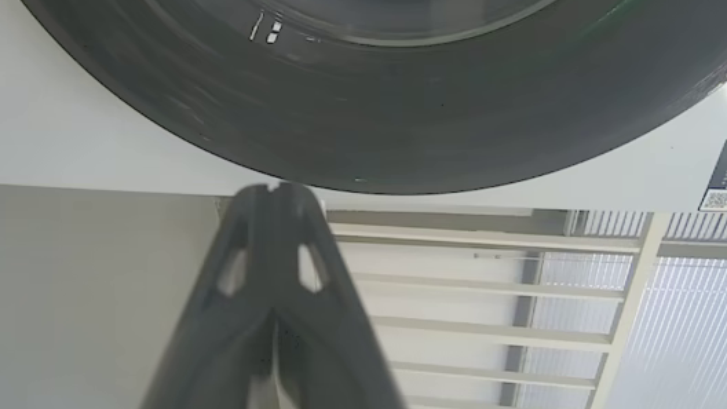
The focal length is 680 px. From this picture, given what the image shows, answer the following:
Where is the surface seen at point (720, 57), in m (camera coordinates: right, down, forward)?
(0.185, -0.077, 0.357)

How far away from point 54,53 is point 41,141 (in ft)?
0.28

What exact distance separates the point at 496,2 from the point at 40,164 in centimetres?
35.8

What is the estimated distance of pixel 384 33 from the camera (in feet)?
1.27

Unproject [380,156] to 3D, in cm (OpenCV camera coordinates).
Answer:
(1.1, -2.9, 41.2)

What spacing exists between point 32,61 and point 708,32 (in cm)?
41.1

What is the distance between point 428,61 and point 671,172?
7.54 inches

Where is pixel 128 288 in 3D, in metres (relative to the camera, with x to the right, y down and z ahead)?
(-0.394, 0.142, 1.138)

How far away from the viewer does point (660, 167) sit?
46.1 centimetres

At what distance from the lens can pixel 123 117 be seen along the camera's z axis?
18.07 inches

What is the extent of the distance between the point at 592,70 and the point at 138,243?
3.134ft

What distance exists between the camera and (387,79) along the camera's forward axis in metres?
0.39

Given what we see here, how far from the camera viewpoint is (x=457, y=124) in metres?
0.40

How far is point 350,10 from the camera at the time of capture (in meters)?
0.39

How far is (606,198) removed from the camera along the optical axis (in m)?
0.48

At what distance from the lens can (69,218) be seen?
906 millimetres

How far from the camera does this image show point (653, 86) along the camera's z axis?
0.37 m
